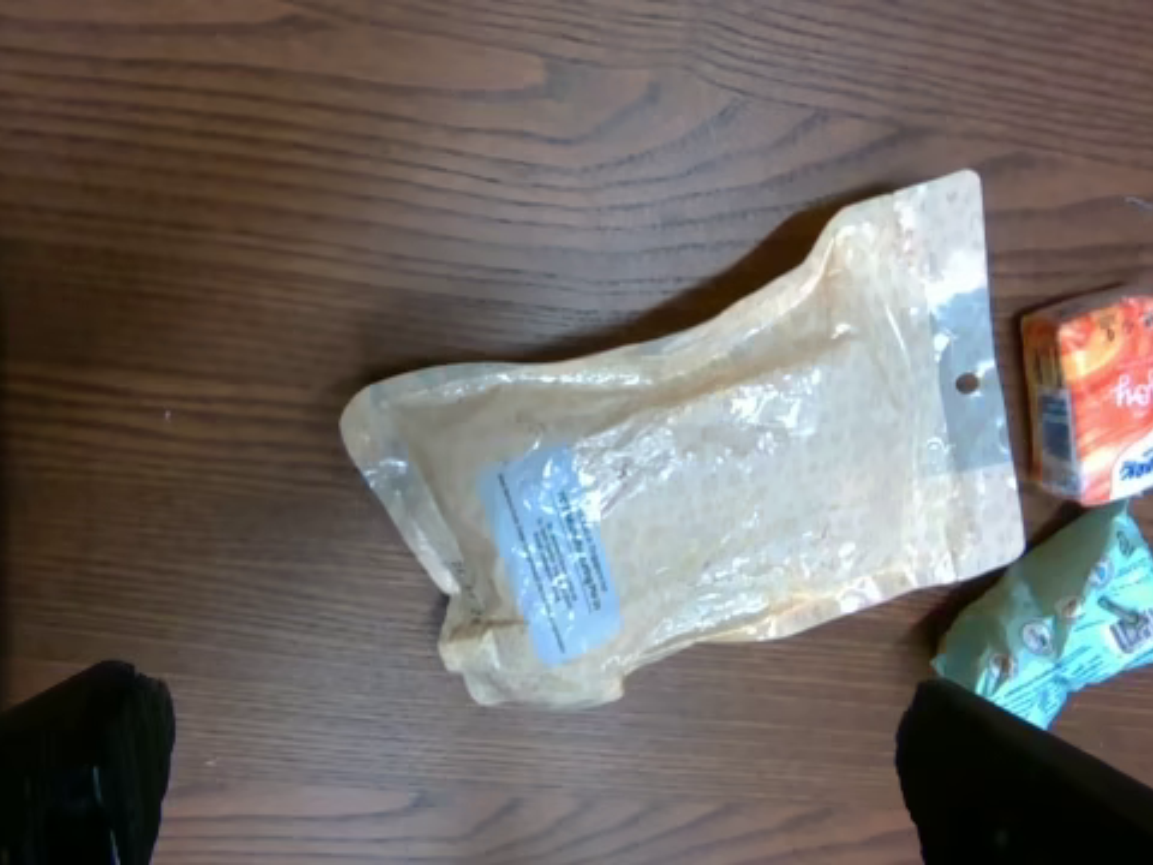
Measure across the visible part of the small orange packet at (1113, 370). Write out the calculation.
Physical size ≈ 7.7 cm
Edges: (1107, 292), (1124, 496)
Apparent size = sqrt((1124 - 1107)^2 + (496 - 292)^2) = 205 px
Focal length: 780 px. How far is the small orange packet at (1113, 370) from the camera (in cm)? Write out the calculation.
Distance from the camera = focal length * physical size / apparent size = 780 * 7.7 / 205 = 29.3 cm
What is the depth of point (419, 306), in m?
0.274
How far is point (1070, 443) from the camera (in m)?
0.289
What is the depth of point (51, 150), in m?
0.249
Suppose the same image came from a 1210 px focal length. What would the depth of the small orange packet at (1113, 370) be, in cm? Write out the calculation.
Distance from the camera = focal length * physical size / apparent size = 1210 * 7.7 / 205 = 45.4 cm
